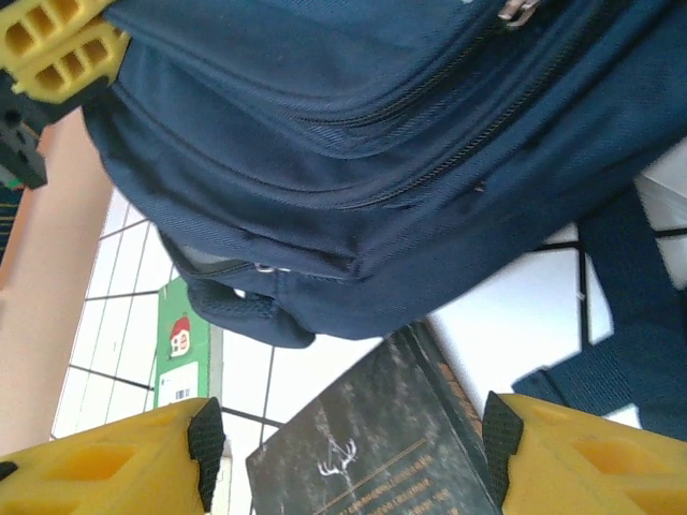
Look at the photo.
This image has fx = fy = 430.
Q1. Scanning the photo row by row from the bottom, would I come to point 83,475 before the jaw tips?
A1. yes

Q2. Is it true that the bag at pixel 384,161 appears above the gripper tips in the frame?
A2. yes

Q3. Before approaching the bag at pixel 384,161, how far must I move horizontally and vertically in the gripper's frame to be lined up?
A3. right: 1.2 cm; up: 3.8 cm

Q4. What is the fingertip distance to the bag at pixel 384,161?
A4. 8.8 cm

